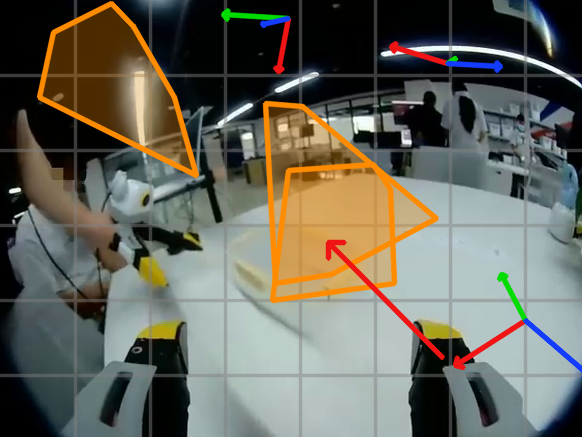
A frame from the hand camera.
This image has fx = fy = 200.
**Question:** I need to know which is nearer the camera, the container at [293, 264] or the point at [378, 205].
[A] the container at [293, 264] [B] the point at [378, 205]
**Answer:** A

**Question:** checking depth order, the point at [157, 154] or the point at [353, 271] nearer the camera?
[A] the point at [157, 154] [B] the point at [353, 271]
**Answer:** B

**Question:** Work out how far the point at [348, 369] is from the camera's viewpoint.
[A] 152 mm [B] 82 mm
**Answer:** A

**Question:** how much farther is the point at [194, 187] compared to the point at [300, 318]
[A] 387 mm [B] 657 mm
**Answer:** A

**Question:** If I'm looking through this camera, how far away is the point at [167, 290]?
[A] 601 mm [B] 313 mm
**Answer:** B

